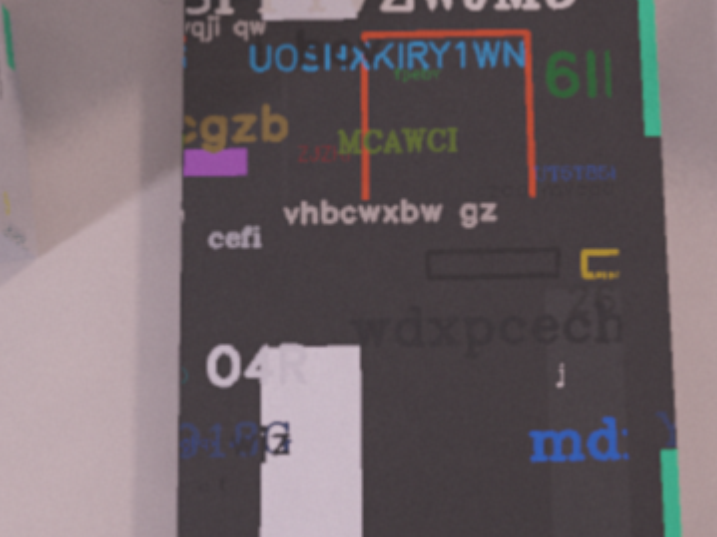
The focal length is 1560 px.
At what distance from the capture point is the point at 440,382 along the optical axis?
1.675 ft

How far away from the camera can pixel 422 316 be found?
0.514 m

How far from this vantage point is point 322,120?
0.526 meters

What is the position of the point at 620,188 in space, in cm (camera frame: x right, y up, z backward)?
(8.8, 2.7, -51.8)

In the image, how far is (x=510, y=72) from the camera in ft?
1.725

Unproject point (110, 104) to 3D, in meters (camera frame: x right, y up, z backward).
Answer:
(-0.087, 0.057, -0.551)

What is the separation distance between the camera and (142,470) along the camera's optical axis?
53.1cm

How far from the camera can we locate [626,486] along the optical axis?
0.502 metres

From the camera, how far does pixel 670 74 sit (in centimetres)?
54.4

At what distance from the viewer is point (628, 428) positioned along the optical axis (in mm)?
505

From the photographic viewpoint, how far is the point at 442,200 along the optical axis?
52.0 centimetres
